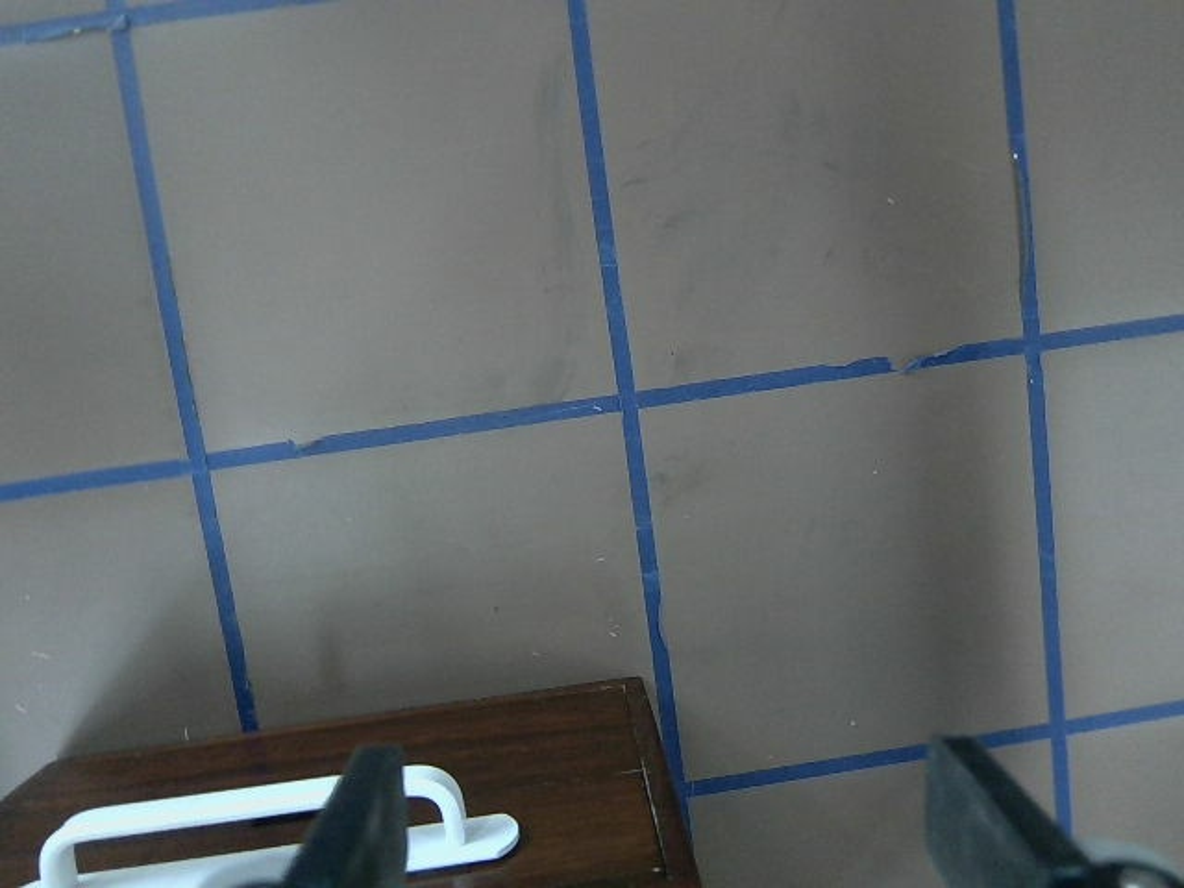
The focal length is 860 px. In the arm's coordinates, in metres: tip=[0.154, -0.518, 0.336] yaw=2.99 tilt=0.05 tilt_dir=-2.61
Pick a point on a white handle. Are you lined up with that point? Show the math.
White handle: pixel (441, 846)
Where the gripper would land: (597, 509)
Error right in the picture ~ -0.070 m
Error up in the picture ~ -0.111 m
Picture right, in the arm's axes = (cos(yaw), sin(yaw)) = (cos(2.99), sin(2.99)) = (-0.989, 0.151)
Picture up, in the arm's axes = (-sin(yaw), cos(yaw)) = (-0.151, -0.989)
Move = error right * picture right + error up * picture up = -0.070 * (-0.989, 0.151) + (-0.111) * (-0.151, -0.989) = (0.086, 0.099) m
Goal = tip + move = (0.154, -0.518) + (0.086, 0.099) = (0.240, -0.419) m
Distance to move = sqrt(0.086**2 + 0.099**2) = 0.131 m
Lined up (within 0.02 m)? 0.131 >= 0.02, so no
